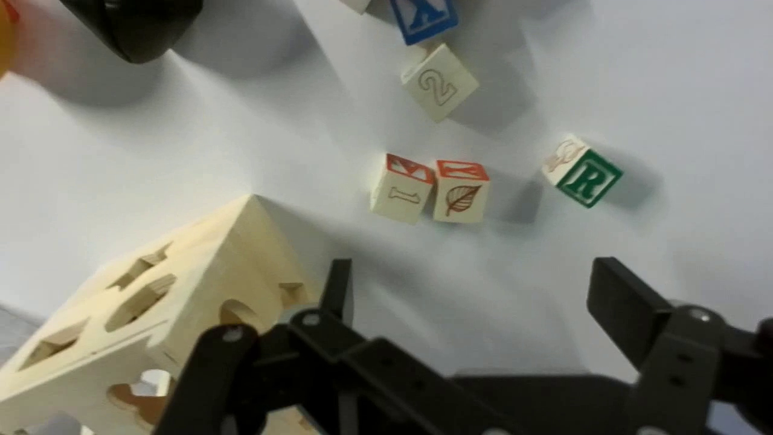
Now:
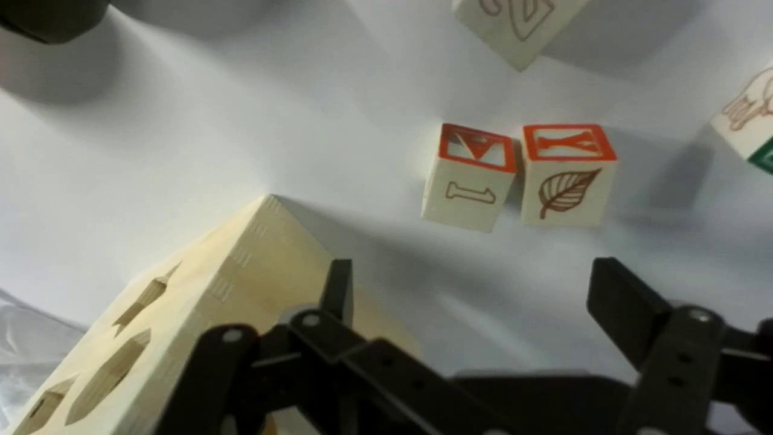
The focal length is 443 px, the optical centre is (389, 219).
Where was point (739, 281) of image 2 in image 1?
[562, 275]
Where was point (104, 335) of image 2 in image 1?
[104, 293]
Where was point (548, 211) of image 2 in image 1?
[451, 211]
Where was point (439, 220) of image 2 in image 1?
[383, 213]
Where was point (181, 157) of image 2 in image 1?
[186, 160]
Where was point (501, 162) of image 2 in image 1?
[424, 177]
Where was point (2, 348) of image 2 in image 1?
out of view
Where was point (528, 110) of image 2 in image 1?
[439, 150]
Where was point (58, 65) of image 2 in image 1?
[105, 80]
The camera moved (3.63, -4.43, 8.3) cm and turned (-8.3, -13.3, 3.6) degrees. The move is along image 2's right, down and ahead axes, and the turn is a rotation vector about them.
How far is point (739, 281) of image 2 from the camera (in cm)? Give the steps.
In image 1: (562, 275)
Lens distortion: small
Corrected for the turn = (562, 275) rotated by (8.3, 13.3, -3.6) degrees = (695, 198)
Shift in y = 198 − 281 = -83 px
Pixels from centre = 198 − 219 = -21 px
Depth = (focal length × move down − pixels from centre × move ahead) / shift = (443 × (-4.43) − (-21) × 8.3) / (-83) = (-1962.49 − (-174.3)) / (-83) = -1788.19 / (-83) = 21.5 cm
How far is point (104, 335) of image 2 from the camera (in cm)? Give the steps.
In image 1: (104, 293)
Lens distortion: small
Corrected for the turn = (104, 293) rotated by (8.3, 13.3, -3.6) degrees = (238, 236)
Shift in x = 238 − 104 = 134 px
Pixels from centre = 238 − 389 = -151 px
Depth = (focal length × move right − pixels from centre × move ahead) / shift = (443 × 3.63 − (-151) × 8.3) / 134 = (1608.09 − (-1253.3)) / 134 = 2861.39 / 134 = 21.4 cm
